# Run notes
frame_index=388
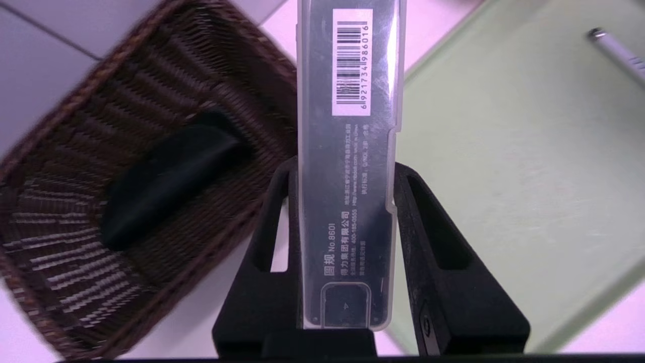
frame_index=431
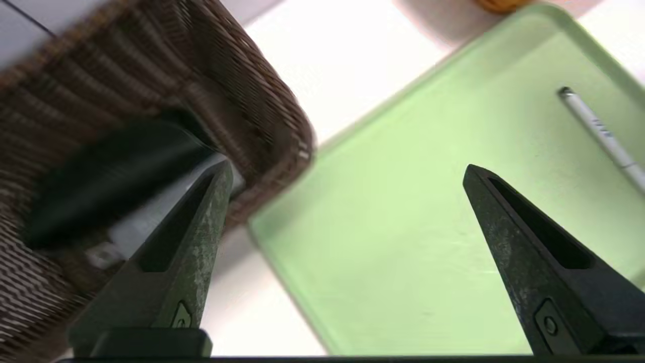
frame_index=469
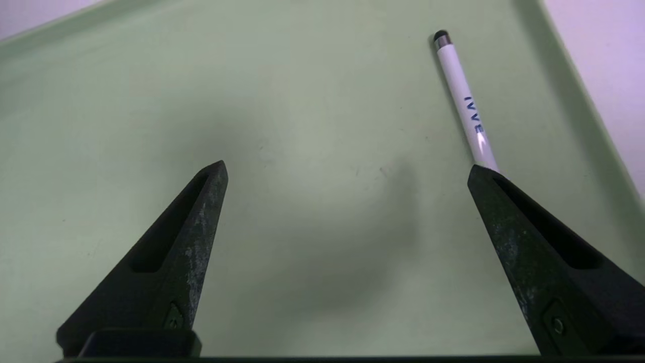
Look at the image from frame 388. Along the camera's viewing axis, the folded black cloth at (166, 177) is 31.6 cm out.
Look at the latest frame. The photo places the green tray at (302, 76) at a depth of 19.1 cm.
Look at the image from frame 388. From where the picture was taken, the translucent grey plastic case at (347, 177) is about 9.3 cm away.
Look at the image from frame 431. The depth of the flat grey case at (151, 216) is 29.7 cm.
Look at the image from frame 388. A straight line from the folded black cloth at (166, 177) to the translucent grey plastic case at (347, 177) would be 27.4 cm long.
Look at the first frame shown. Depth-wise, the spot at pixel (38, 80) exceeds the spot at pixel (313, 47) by 16.7 cm.
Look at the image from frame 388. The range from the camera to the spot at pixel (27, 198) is 29.3 cm.
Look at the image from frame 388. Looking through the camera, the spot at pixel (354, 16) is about 8.5 cm away.
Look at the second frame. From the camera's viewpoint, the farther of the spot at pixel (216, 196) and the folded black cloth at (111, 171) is the folded black cloth at (111, 171).
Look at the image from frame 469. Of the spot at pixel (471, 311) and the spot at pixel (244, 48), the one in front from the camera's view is the spot at pixel (471, 311).
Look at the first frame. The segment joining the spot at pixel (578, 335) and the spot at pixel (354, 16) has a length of 33.4 cm.
